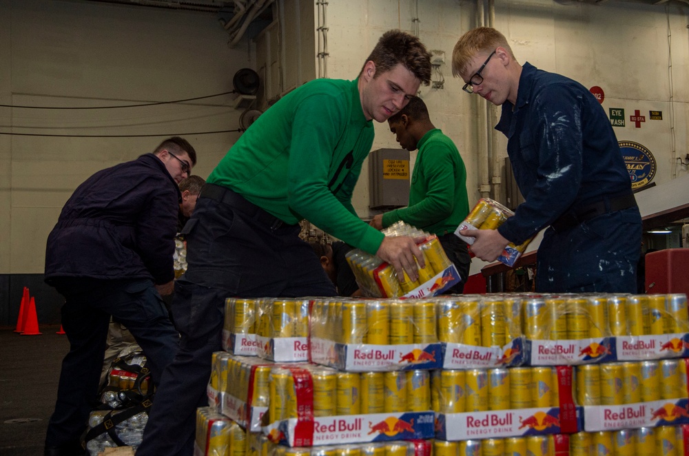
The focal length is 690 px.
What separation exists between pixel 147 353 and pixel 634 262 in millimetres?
2590

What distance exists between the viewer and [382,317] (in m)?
2.14

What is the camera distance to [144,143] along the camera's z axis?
14.3m

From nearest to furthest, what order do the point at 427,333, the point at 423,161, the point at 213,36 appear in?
the point at 427,333
the point at 423,161
the point at 213,36

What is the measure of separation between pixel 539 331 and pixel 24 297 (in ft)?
42.1

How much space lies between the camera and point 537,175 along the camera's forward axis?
10.2 feet

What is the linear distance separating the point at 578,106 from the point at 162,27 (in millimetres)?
12974

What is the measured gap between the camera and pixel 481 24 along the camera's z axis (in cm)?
1139

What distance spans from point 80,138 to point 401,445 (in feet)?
43.6

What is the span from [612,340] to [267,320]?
1187 millimetres

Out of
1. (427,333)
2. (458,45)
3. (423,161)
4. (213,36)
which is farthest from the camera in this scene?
(213,36)

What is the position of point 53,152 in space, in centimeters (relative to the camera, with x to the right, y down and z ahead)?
(-584, -151, 1375)

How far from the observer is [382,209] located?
10969 millimetres

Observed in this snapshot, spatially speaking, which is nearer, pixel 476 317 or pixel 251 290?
pixel 476 317

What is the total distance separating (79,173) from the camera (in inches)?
546

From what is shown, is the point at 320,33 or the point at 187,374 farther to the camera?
the point at 320,33

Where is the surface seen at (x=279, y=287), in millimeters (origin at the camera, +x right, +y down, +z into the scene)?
(-290, 266, 3055)

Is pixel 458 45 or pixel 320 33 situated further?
pixel 320 33

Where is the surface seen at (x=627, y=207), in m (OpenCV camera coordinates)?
(1.19, -0.09, 2.89)

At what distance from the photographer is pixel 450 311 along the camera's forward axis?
2197mm

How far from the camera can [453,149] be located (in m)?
4.57

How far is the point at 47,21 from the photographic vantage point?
13727 millimetres

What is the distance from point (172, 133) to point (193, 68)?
1477 mm
